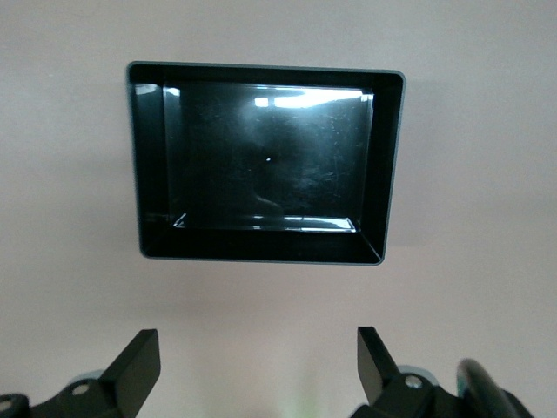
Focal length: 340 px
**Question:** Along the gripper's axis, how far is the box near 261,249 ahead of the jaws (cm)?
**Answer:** 31 cm

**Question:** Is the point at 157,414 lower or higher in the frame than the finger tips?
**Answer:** lower

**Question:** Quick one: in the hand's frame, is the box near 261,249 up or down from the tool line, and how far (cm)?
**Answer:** down 3 cm

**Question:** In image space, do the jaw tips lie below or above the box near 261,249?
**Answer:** below

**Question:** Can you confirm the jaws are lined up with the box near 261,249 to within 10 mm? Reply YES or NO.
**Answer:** NO

